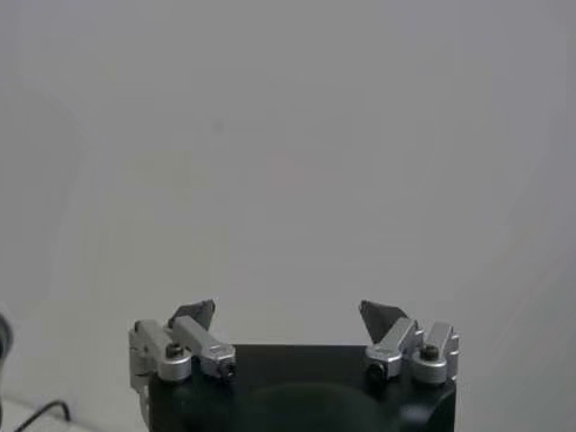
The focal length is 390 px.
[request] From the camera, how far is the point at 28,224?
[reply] It's about 561 mm away.
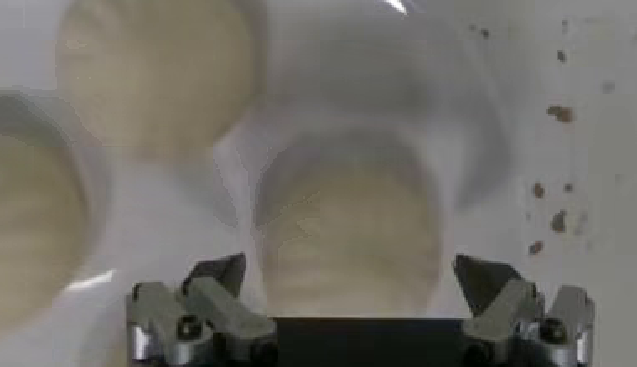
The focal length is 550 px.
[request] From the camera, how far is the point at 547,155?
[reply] It's about 275 mm away.
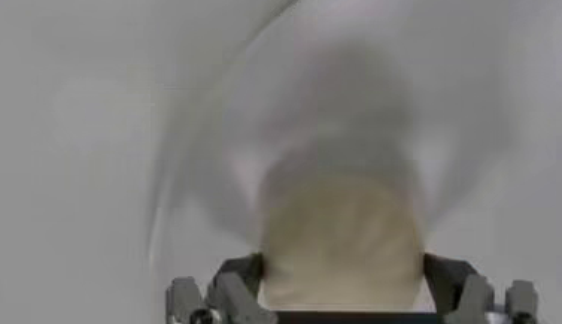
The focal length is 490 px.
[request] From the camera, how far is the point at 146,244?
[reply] It's about 250 mm away.
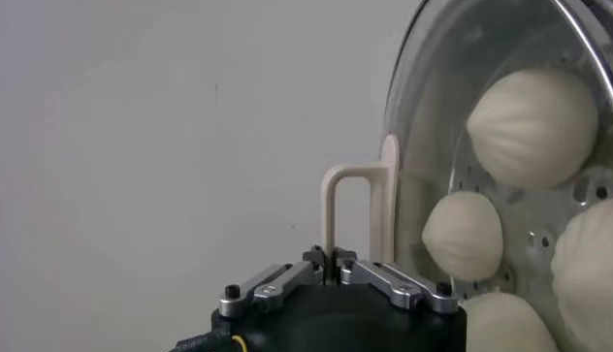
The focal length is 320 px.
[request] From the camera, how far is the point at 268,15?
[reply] It's about 516 mm away.
